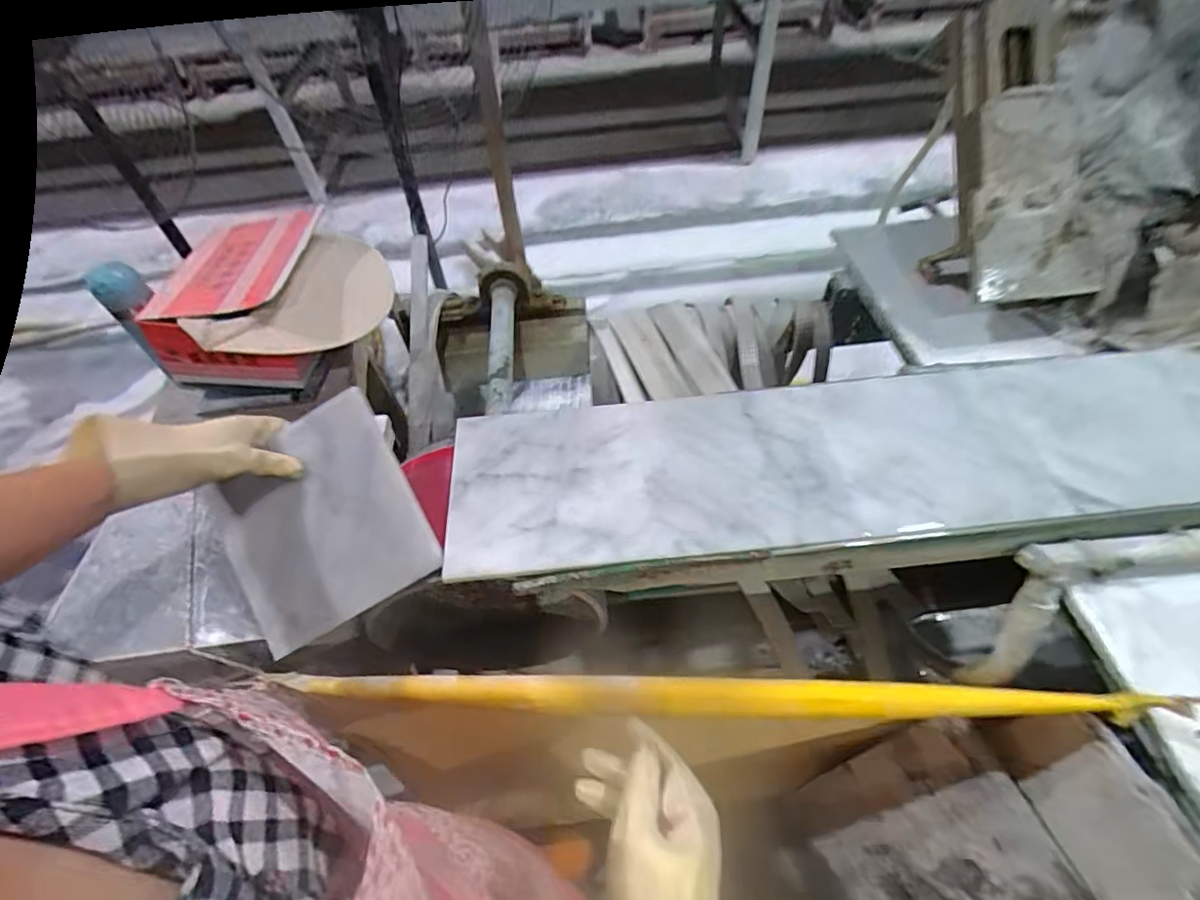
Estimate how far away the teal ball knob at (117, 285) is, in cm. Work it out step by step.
Edges: (96, 265), (139, 308)
Actual span ~ 8.5 cm
Span in the image = sqrt((139 - 96)**2 + (308 - 265)**2) = 61 px
Focal length ~ 550 px
Depth = focal length * actual span / span in the image = 550 * 8.5 / 61 = 76.6 cm
